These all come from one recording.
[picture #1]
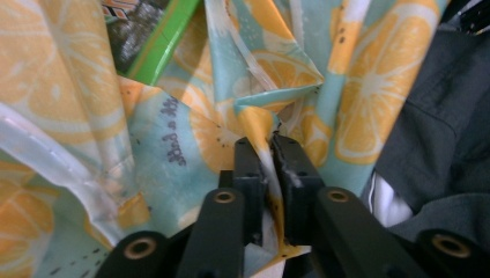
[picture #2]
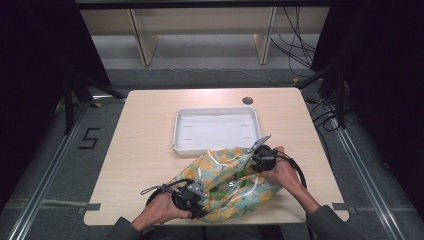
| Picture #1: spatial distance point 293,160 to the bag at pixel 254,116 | 0.024 m |
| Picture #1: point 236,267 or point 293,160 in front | Point 236,267 |
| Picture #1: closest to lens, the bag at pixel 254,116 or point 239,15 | The bag at pixel 254,116 |
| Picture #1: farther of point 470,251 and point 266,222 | Point 266,222 |
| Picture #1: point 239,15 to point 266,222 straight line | 0.098 m |
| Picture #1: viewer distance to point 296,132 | 0.120 m |
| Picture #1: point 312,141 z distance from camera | 0.105 m |
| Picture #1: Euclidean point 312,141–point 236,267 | 0.069 m |
